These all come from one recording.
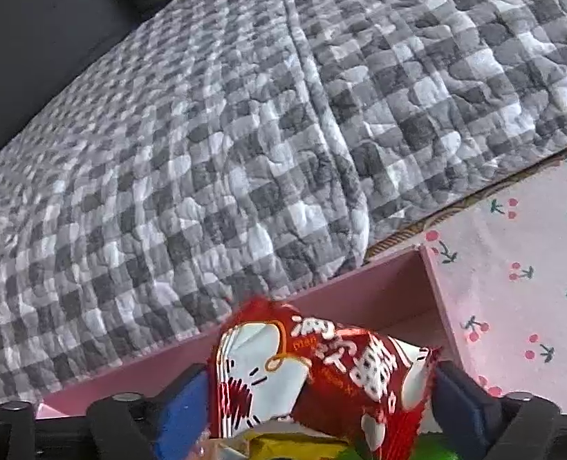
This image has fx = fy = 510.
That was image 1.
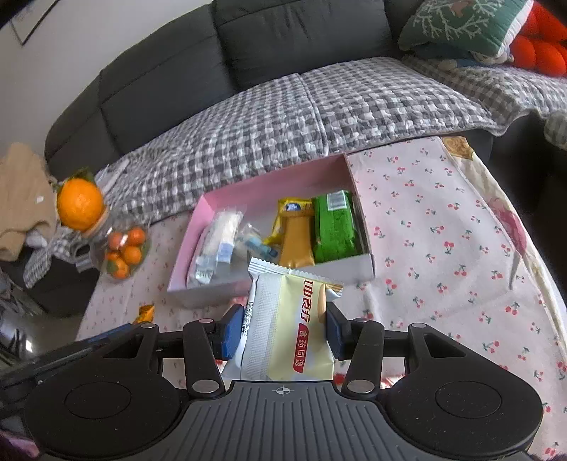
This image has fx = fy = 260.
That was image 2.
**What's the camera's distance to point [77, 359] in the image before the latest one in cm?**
30.6 centimetres

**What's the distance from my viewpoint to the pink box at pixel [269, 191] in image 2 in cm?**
42.1 centimetres

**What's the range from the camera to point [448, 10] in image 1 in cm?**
25.8 centimetres

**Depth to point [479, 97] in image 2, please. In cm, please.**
36.8 centimetres

